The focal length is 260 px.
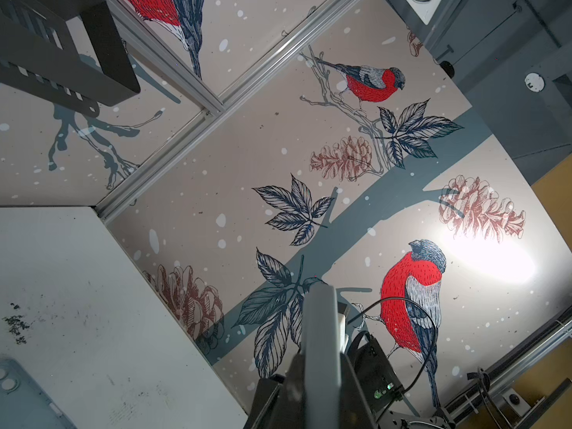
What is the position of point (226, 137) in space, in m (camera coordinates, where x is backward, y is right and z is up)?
(-0.757, -0.160, 0.200)

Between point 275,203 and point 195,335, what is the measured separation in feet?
1.40

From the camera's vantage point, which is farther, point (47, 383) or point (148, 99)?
point (148, 99)

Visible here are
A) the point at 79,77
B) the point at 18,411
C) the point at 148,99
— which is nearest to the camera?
the point at 79,77

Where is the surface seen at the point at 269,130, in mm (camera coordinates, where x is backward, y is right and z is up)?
(-734, -41, 215)

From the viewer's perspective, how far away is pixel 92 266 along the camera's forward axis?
25.14 inches

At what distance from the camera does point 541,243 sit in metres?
0.62

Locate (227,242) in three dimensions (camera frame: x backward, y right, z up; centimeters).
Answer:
(-76.0, -15.8, -7.3)

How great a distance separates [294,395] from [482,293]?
805 millimetres

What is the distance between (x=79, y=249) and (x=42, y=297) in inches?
5.58

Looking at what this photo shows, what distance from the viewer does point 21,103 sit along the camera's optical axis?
45.5 cm

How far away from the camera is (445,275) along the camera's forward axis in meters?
0.66

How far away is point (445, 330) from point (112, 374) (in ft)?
2.52

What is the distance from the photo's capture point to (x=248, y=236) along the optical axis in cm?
74.8

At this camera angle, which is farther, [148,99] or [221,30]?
[148,99]

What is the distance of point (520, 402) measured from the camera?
2.028 feet

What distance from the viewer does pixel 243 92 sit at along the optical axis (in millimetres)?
727

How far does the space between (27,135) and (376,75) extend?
2.402 ft

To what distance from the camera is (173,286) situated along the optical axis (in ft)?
2.62

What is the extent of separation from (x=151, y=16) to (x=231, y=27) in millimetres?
168

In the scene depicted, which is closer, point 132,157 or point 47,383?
point 47,383

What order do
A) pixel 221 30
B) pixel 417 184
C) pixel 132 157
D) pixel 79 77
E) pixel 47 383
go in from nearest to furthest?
pixel 79 77 → pixel 47 383 → pixel 221 30 → pixel 417 184 → pixel 132 157

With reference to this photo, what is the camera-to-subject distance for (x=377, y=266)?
687 mm
